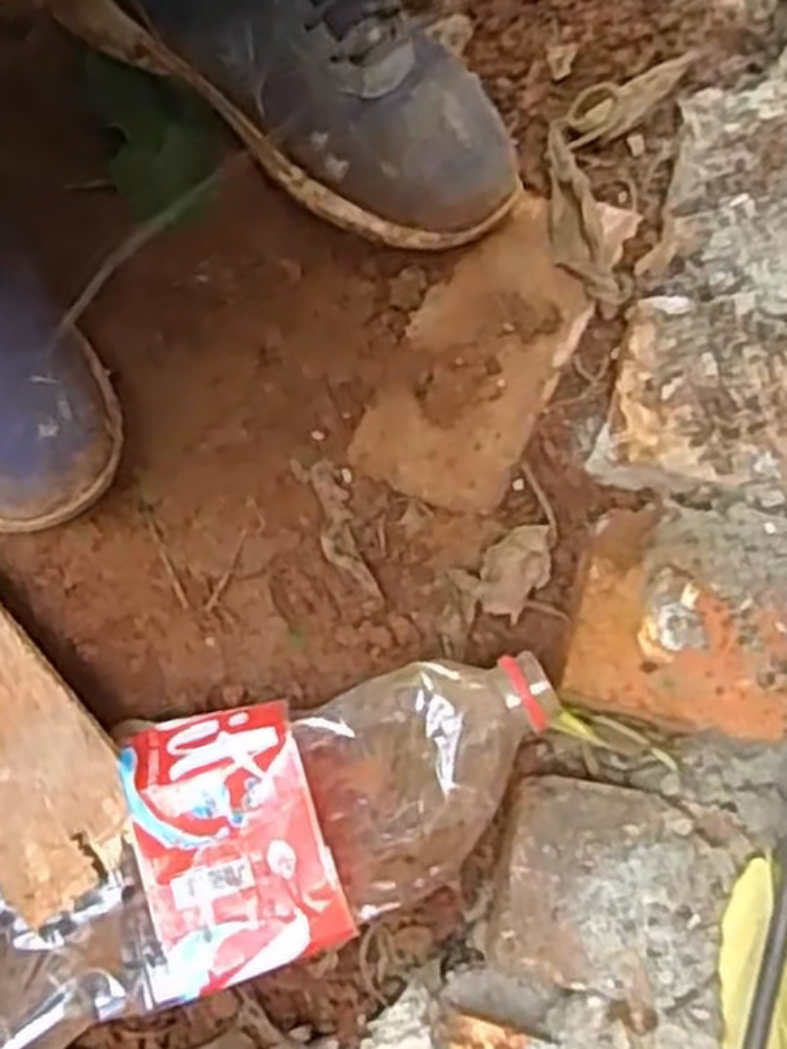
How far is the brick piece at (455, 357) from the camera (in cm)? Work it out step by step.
Edges: (544, 203), (400, 496)
Actual size ~ 15.4 cm
Apparent size = sqrt((544 - 400)**2 + (496 - 203)**2) = 326 px
Focal length ~ 1120 px
Distance = focal length * actual size / apparent size = 1120 * 15.4 / 326 = 52.9 cm
